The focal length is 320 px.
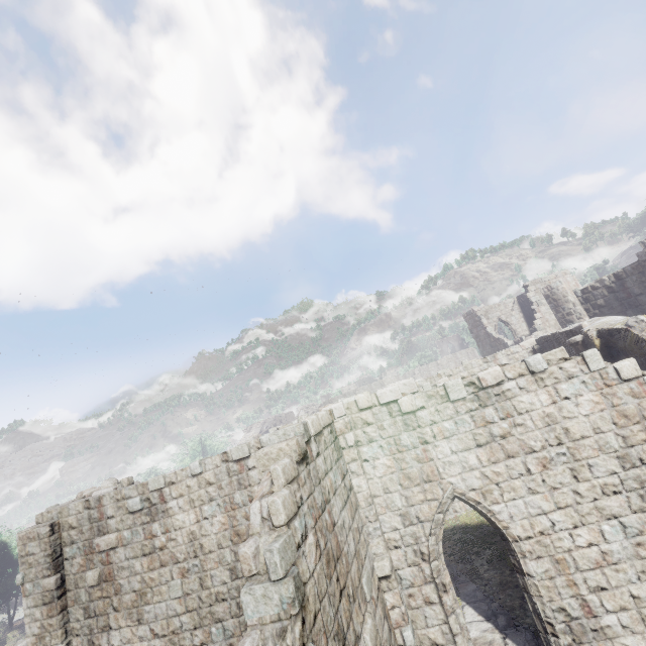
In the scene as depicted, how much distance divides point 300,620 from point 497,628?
8.33 meters

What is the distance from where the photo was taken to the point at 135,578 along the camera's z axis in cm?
947

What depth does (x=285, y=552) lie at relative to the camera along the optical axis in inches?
168

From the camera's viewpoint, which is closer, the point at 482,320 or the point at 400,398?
the point at 400,398

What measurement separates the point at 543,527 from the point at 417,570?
3041mm

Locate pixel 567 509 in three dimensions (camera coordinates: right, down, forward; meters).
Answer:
(5.47, 4.16, 7.21)

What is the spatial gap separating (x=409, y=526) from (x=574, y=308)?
15663 millimetres

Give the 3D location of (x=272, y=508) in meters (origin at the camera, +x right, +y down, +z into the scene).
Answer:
(-0.73, 2.67, 4.65)

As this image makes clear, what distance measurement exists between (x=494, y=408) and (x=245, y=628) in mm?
8594

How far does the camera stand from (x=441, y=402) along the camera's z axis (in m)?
8.23

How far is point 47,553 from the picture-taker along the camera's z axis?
32.3ft

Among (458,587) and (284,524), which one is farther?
(458,587)

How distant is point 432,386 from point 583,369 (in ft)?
32.6

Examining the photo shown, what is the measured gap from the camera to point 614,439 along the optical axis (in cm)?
718

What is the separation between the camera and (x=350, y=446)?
8273mm

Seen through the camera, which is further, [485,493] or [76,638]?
[76,638]

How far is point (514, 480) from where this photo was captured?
24.7 ft

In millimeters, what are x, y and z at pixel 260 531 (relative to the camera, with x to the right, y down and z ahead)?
(-904, 3035, 4703)

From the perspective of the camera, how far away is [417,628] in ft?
24.6

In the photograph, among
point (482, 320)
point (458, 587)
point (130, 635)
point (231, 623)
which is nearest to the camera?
point (231, 623)

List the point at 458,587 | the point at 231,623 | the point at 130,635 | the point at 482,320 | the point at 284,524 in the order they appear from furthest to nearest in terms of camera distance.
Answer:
the point at 482,320 > the point at 458,587 > the point at 130,635 > the point at 231,623 > the point at 284,524

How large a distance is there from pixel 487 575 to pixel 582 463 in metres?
6.70

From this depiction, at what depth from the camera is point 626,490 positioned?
7.01 meters
